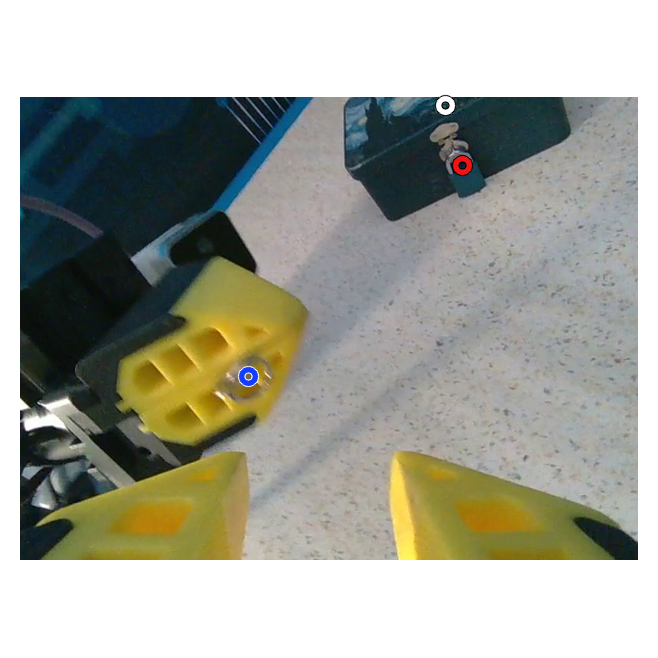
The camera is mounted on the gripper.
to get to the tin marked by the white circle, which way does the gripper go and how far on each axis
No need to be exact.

0.10 m to the right / 0.07 m up / 0.32 m forward.

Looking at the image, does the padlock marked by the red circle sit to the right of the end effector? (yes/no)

Yes.

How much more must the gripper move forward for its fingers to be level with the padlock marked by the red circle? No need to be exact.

Around 0.32 m.

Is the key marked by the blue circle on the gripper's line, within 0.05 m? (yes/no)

Yes.

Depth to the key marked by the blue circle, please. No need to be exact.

Around 0.14 m.

